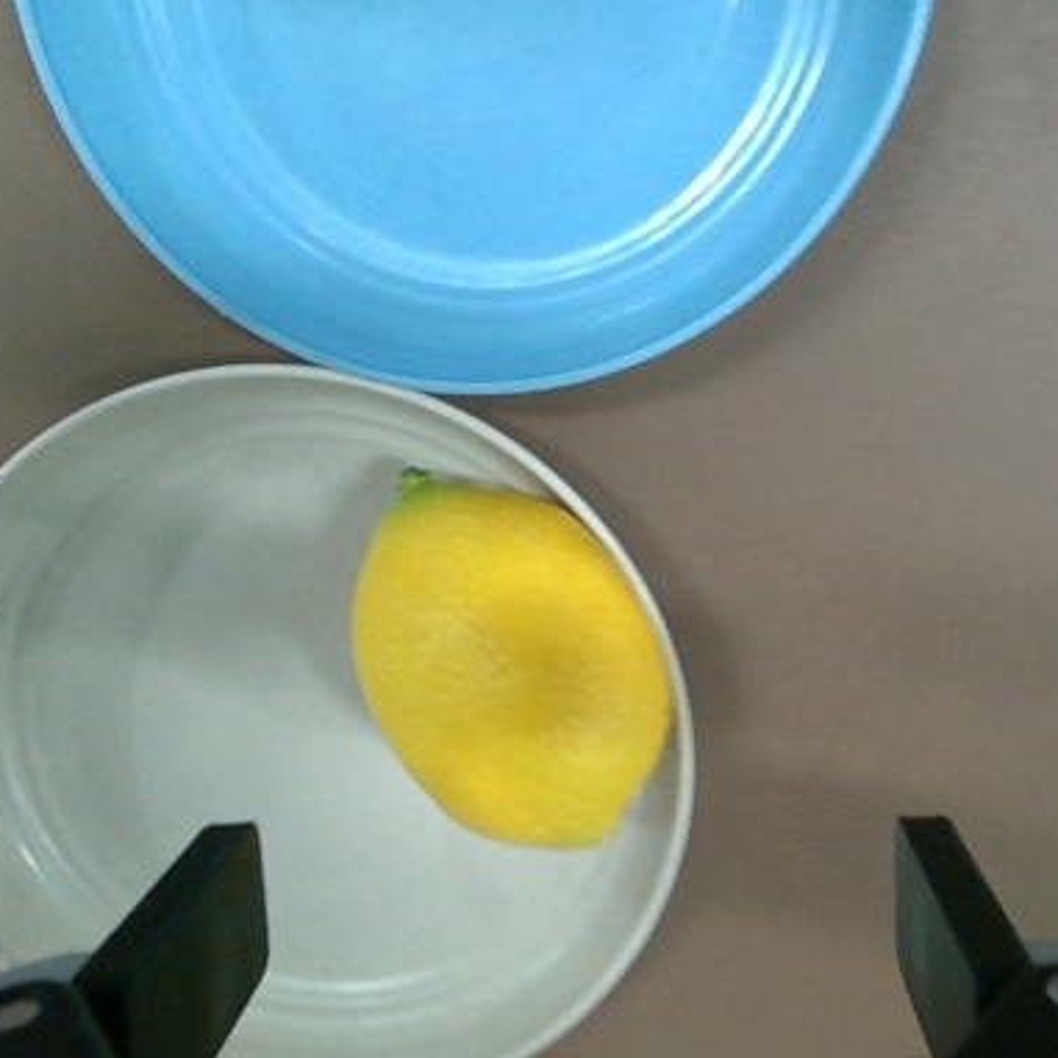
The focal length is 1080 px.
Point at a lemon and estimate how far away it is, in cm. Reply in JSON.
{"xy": [509, 662], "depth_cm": 21.8}
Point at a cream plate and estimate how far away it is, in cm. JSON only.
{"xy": [120, 662], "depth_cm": 27.0}
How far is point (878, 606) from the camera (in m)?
0.27
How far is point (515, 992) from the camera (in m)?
0.28
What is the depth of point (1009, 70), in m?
0.24
